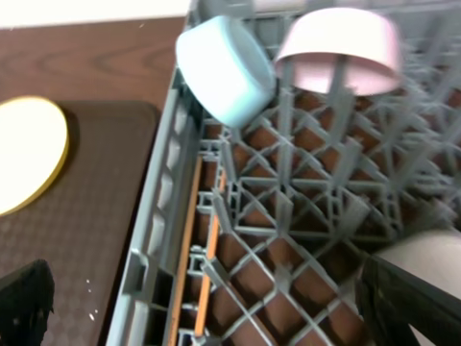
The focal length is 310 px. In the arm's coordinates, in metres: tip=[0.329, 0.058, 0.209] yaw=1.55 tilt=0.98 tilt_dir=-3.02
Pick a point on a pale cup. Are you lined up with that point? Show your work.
Pale cup: at (443, 259)
Where the gripper would land if it went straight down: (249, 332)
Offset right in the picture: about 0.123 m
Offset up in the picture: about 0.032 m
Picture right, in the arm's axes = (cos(yaw), sin(yaw)) = (cos(1.55), sin(1.55)) = (0.021, 1.000)
Picture up, in the arm's axes = (-sin(yaw), cos(yaw)) = (-1.000, 0.021)
Move = offset right * picture right + offset up * picture up = 0.123 * (0.021, 1.000) + 0.032 * (-1.000, 0.021) = (-0.029, 0.124) m
New position = tip + move = (0.329, 0.058) + (-0.029, 0.124) = (0.300, 0.182) m
Length of the move = sqrt((-0.029)^2 + 0.124^2) = 0.127 m
Lined up (within 0.02 m)? 0.127 >= 0.02, so no
